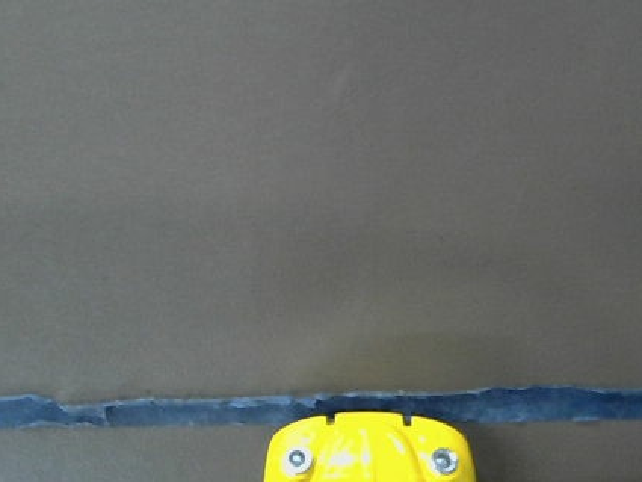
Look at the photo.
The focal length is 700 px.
Operator: What's the camera's distance to the point at (207,438) (mm)?
Robot: 177 mm.
Operator: i need the depth for the point at (426,67)
Give it in mm.
Robot: 145 mm.
Operator: For the log: distance between the point at (327,346) and the point at (47,260) (mm)?
Robot: 68 mm.
Operator: Could you estimate how far the point at (47,260) is from the camera (mm)?
Robot: 164 mm.
Operator: Quick one: depth of the point at (76,457) (mm)?
Robot: 180 mm.
Operator: From this vantage point, how far off is the point at (614,457) (mm)?
Robot: 172 mm.
Operator: Camera distance of the point at (401,165) (mm)?
Robot: 152 mm.
Operator: Camera-to-point at (327,346) range (mm)?
Robot: 167 mm.
